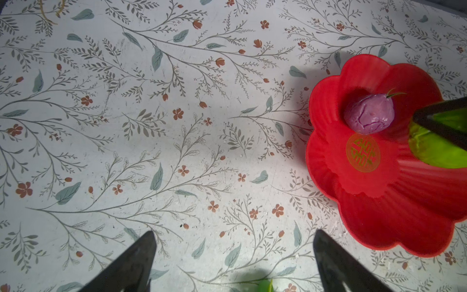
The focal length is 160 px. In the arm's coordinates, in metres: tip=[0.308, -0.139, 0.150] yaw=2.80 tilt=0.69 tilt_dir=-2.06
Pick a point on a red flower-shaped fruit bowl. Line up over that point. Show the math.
Red flower-shaped fruit bowl: at (401, 199)
Going straight down, the gripper lands at: (220, 208)
Offset right in the image ≈ 0.271 m
Offset up in the image ≈ 0.008 m
Image right, in the arm's axes = (cos(yaw), sin(yaw)) = (cos(2.80), sin(2.80)) = (-0.942, 0.335)
Image up, in the arm's axes = (-sin(yaw), cos(yaw)) = (-0.335, -0.942)
Move = offset right × image right + offset up × image up = 0.271 × (-0.942, 0.335) + 0.008 × (-0.335, -0.942) = (-0.258, 0.083) m
New position = tip + move = (0.308, -0.139) + (-0.258, 0.083) = (0.050, -0.056) m
Distance to move = √((-0.258)² + 0.083²) = 0.271 m
Lined up before the move (within 0.02 m)? 0.271 ≥ 0.02, so no
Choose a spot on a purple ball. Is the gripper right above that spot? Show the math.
Purple ball: at (368, 116)
Going straight down, the gripper lands at: (220, 208)
Offset right in the image ≈ 0.197 m
Offset up in the image ≈ 0.114 m
Image right, in the arm's axes = (cos(yaw), sin(yaw)) = (cos(2.80), sin(2.80)) = (-0.942, 0.335)
Image up, in the arm's axes = (-sin(yaw), cos(yaw)) = (-0.335, -0.942)
Move = offset right × image right + offset up × image up = 0.197 × (-0.942, 0.335) + 0.114 × (-0.335, -0.942) = (-0.224, -0.041) m
New position = tip + move = (0.308, -0.139) + (-0.224, -0.041) = (0.084, -0.180) m
Distance to move = √((-0.224)² + (-0.041)²) = 0.228 m
Lined up (within 0.02 m)? 0.228 ≥ 0.02, so no
